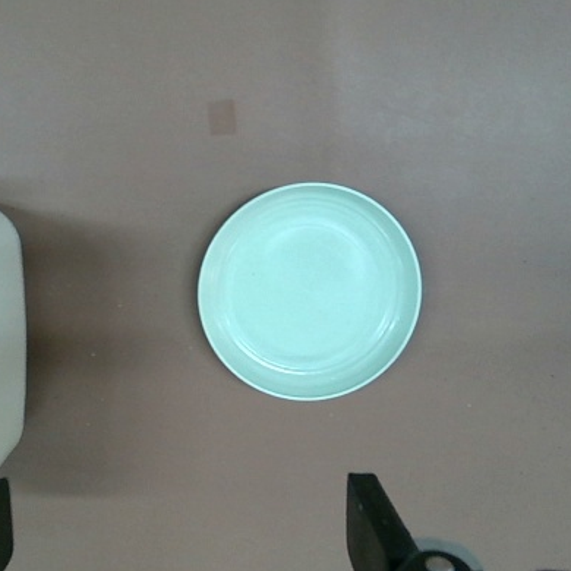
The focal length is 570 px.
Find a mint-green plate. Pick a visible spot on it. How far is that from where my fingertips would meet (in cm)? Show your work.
Where the fingertips would meet: pixel (182, 488), depth ≈ 16.4 cm
Mint-green plate: pixel (309, 286), depth ≈ 52.0 cm
Ahead = object depth - fingertip depth = 52.0 - 16.4 = 35.6 cm
Right of the fingertips ≈ 9.4 cm
Down from the fingertips ≈ -5.1 cm
Distance = √(ahead² + right² + down²) = √(35.6² + 9.4² + (-5.1)²) = 37.2 cm
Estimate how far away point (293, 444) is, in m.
0.56
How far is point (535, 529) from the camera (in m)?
0.57
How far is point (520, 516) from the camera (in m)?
0.57
